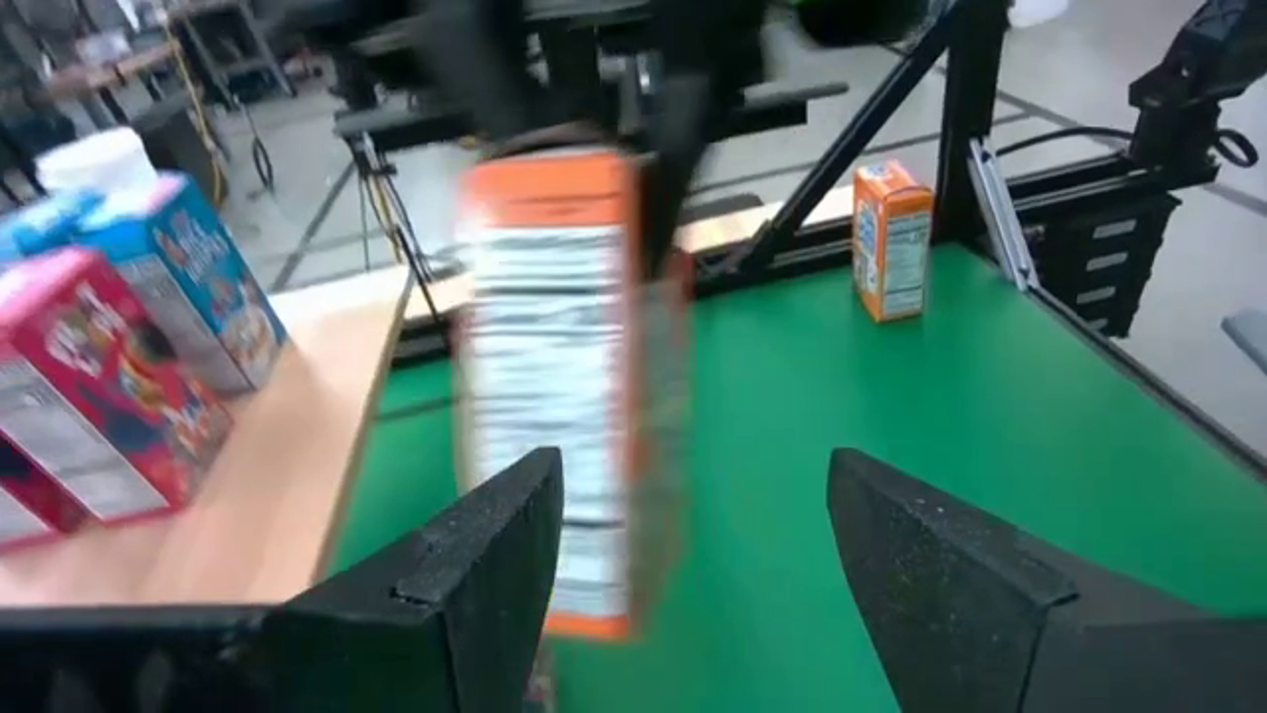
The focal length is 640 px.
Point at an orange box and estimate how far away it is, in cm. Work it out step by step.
Position in the image: (575, 333)
Opposite edges: (573, 149), (573, 634)
Apparent size = 634 - 149 = 485 px
Physical size ≈ 12.3 cm
Distance from the camera = focal length · physical size / apparent size = 640 · 12.3 / 485 = 16.2 cm
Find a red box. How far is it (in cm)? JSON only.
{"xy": [42, 513], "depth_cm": 32.0}
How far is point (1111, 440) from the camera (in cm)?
44.0
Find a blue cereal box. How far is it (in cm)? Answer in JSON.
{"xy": [155, 228], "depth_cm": 35.3}
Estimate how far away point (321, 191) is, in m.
3.602
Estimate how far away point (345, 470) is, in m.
0.337
